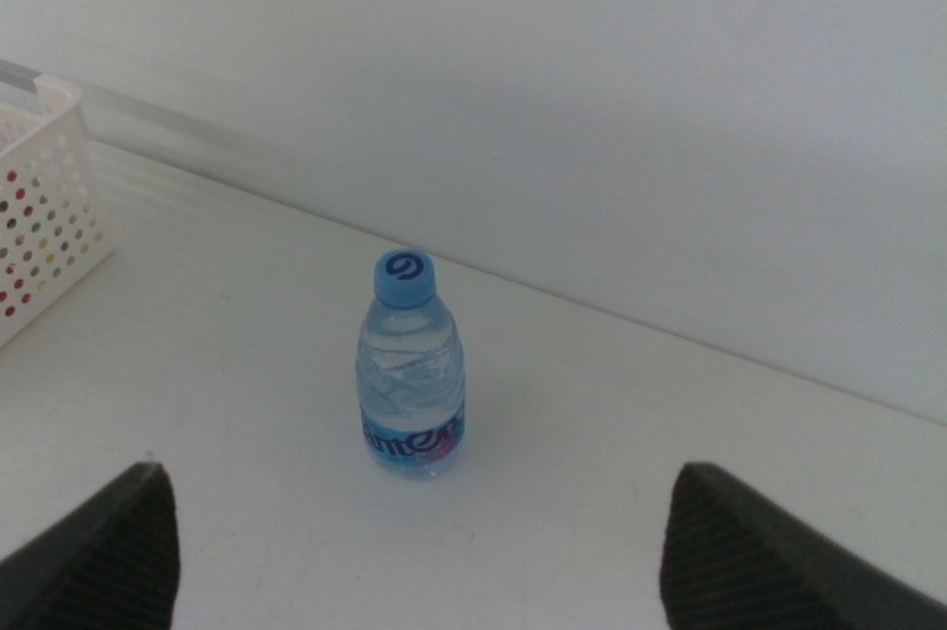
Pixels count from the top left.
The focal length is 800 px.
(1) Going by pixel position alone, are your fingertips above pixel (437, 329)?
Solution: No.
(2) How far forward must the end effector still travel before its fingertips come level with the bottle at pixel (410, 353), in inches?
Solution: 11.4
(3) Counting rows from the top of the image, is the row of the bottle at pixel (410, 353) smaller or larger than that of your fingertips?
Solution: Smaller.
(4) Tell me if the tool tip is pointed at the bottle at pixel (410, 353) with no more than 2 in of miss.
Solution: No.
